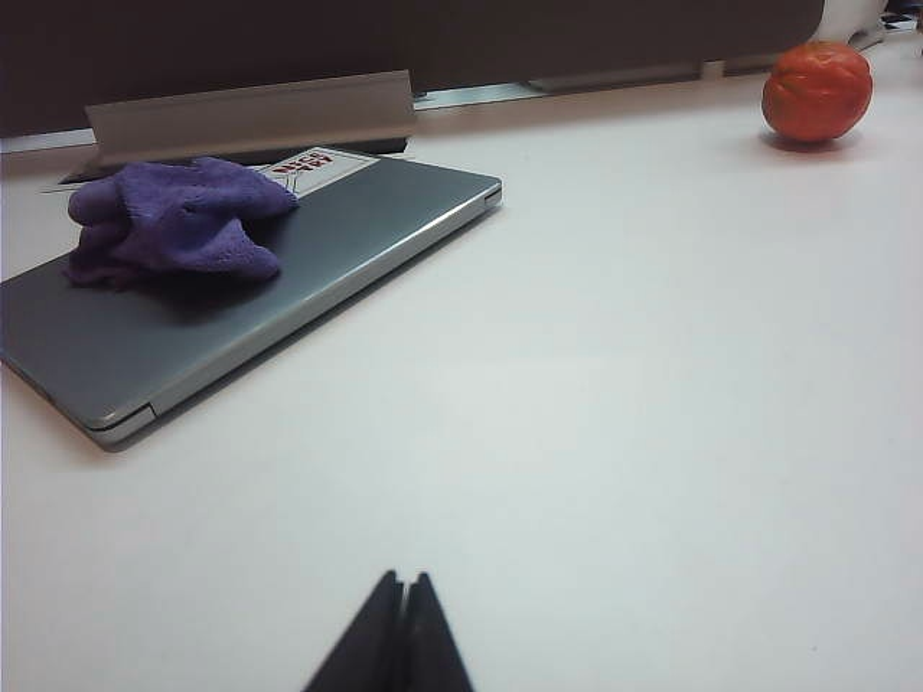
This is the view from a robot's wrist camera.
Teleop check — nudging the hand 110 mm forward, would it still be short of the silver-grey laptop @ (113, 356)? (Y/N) Y
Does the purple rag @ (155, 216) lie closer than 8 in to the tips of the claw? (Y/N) N
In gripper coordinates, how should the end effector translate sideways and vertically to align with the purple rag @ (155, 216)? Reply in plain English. To center the purple rag @ (155, 216) on the tool axis, the gripper moves 6.8 in left and 2.0 in down.
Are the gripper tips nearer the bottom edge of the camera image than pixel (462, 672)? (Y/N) N.
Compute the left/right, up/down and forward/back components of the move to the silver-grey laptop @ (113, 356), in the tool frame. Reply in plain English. Measured from the fingertips in gripper coordinates, the silver-grey laptop @ (113, 356) lies 7.5 in left, 4.4 in down and 9.3 in forward.
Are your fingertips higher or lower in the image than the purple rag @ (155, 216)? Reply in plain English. The fingertips are lower in the image.
